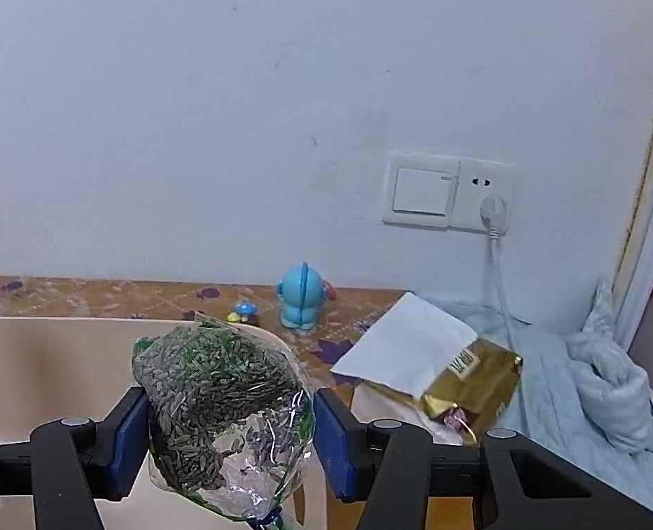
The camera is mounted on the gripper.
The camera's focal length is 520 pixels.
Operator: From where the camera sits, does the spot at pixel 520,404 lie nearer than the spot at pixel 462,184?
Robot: Yep
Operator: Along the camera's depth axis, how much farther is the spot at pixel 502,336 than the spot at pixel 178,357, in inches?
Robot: 19.3 in
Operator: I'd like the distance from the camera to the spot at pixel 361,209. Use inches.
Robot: 24.3 in
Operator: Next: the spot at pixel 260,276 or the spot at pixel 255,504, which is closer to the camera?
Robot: The spot at pixel 255,504
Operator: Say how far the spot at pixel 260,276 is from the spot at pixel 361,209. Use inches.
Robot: 5.8 in
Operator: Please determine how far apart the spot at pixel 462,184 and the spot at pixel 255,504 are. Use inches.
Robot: 21.7 in
